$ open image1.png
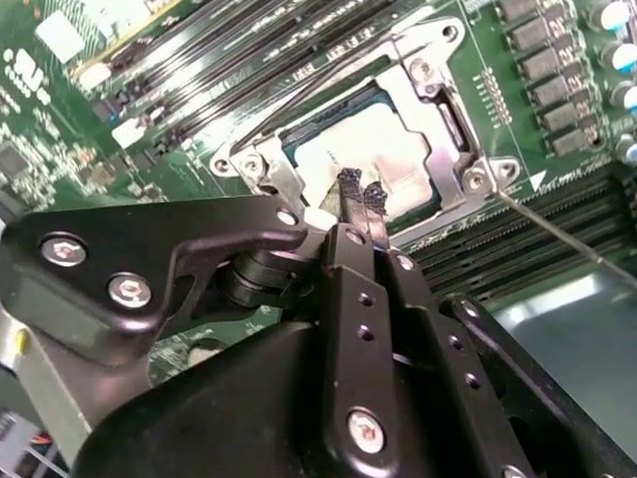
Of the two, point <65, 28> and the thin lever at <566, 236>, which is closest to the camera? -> point <65, 28>
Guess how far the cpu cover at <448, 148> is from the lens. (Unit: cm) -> 16.6 centimeters
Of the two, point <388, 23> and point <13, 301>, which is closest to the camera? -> point <13, 301>
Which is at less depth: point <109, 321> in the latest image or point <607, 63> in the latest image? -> point <109, 321> in the latest image
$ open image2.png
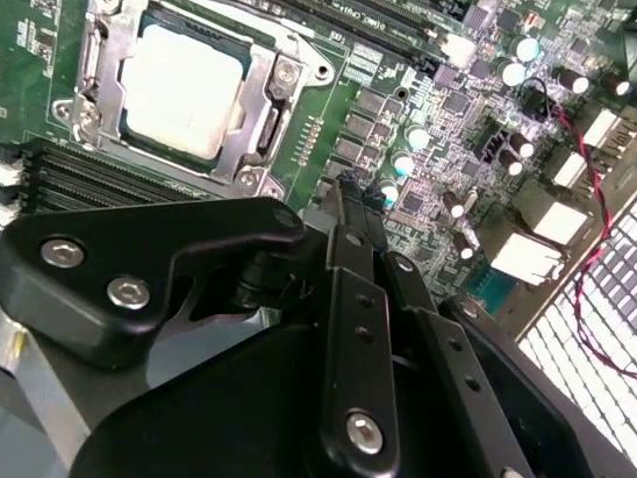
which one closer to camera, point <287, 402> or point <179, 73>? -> point <287, 402>
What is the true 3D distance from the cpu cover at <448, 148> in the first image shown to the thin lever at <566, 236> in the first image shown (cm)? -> 6.3 centimeters
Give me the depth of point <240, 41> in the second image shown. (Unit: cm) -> 17.0 centimeters
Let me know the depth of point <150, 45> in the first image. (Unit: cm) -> 15.5 centimeters
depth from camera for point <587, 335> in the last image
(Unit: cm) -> 16.1 centimeters
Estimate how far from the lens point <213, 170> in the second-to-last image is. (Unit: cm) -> 18.0 centimeters
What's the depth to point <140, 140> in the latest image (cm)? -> 19.0 centimeters
